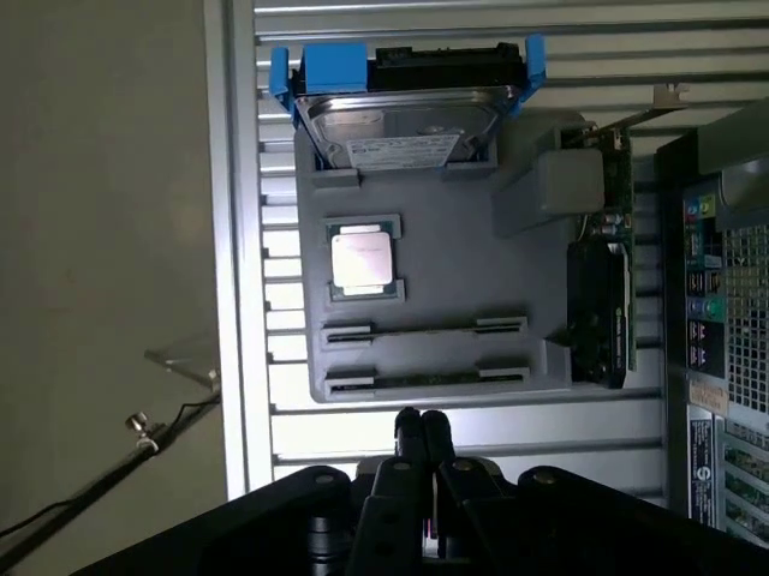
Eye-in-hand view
how wide would u say the square silver processor chip at 362,257 is
(A) 4.3 cm
(B) 2.2 cm
Answer: A
Distance between the square silver processor chip at 362,257 and the hard drive at 404,108 please
(A) 9.0 cm
(B) 21.7 cm
(C) 14.0 cm
(D) 33.8 cm
Answer: C
